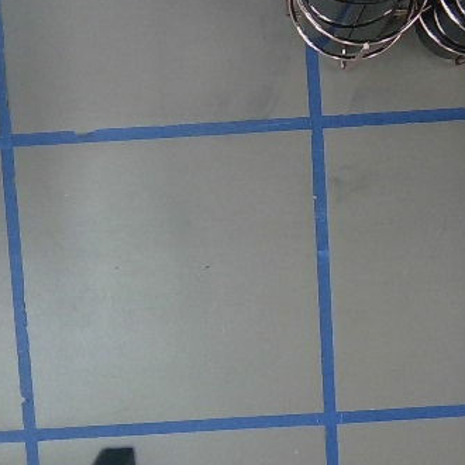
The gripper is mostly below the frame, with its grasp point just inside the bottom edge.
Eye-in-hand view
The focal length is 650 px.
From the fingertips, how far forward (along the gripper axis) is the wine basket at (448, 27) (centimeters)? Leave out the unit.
28.0

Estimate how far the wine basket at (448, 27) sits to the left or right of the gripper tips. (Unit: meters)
right by 0.096

